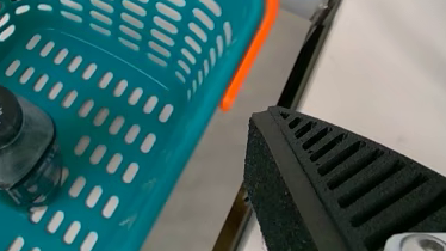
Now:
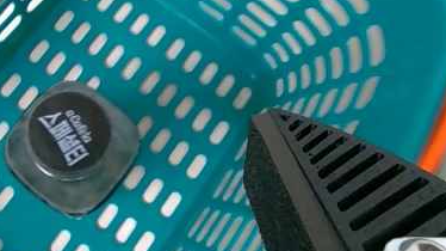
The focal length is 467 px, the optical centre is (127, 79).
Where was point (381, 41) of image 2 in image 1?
[230, 32]
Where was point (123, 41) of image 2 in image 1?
[62, 78]
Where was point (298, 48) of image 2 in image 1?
[193, 58]
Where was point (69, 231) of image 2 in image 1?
[23, 237]
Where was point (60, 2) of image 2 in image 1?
[8, 53]
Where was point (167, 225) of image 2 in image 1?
[108, 225]
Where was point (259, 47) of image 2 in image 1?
[170, 66]
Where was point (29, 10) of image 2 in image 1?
out of view
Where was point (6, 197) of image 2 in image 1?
out of view
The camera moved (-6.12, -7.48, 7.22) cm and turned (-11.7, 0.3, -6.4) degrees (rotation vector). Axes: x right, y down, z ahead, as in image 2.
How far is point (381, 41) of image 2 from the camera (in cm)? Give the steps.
Match in image 1: (230, 32)
Lens distortion: small
Without the rotation = (230, 32) rotated by (11.7, -0.3, 6.4) degrees = (242, -55)
Disparity in x = 242 - 381 = -139 px
Pixels from centre = 242 - 127 = 115 px
Depth = (focal length * move right - pixels from centre * move ahead) / disparity = (467 * (-6.12) - 115 * 7.22) / (-139) = (-2858.04 - 830.3) / (-139) = -3688.34 / (-139) = 26.5 cm
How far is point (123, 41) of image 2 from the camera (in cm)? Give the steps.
Match in image 1: (62, 78)
Lens distortion: small
Without the rotation = (62, 78) rotated by (11.7, -0.3, 6.4) degrees = (64, -26)
Disparity in y = -26 - 41 = -67 px
Pixels from centre = -26 - 79 = -105 px
Depth = (focal length * move down - pixels from centre * move ahead) / disparity = (467 * (-7.48) - (-105) * 7.22) / (-67) = (-3493.16 - (-758.1)) / (-67) = -2735.06 / (-67) = 40.8 cm
